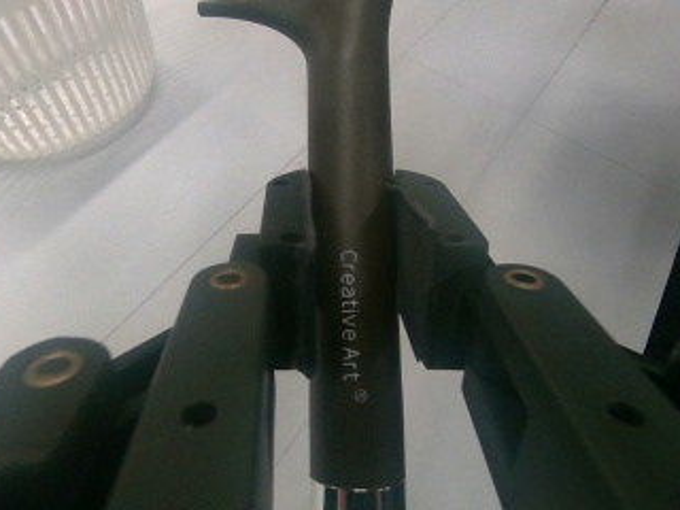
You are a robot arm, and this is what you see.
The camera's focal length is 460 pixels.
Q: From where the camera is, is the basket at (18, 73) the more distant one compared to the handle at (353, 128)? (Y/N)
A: Y
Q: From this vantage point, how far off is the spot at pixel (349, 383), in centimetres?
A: 9.2cm
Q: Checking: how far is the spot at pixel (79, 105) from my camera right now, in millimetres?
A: 228mm
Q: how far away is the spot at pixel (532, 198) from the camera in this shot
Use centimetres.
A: 26.5cm
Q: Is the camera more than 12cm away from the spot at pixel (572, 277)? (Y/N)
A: Y
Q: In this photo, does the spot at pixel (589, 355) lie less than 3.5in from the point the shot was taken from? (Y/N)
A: Y
